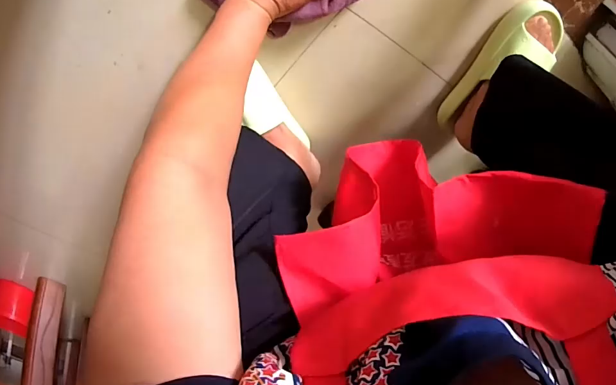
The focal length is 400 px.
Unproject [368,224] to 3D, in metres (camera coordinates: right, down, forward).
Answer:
(0.050, 0.027, 0.328)

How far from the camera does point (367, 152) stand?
43.0 cm

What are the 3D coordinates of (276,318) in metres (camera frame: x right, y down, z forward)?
(-0.028, 0.103, 0.314)

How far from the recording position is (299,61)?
1.734ft

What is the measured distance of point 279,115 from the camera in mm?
540

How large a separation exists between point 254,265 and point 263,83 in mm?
271

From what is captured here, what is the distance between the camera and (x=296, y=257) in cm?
33.5

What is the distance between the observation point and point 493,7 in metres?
0.45

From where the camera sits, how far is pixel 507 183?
0.30 meters

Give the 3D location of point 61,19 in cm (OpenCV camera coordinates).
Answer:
(-35.8, -22.9, 43.8)

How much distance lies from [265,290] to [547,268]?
22.1cm

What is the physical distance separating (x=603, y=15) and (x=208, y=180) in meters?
0.63

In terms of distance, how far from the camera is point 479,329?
5.53 inches

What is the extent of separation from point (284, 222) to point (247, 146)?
0.10 meters

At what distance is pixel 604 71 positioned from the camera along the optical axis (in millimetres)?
456

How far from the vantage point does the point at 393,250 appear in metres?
0.45
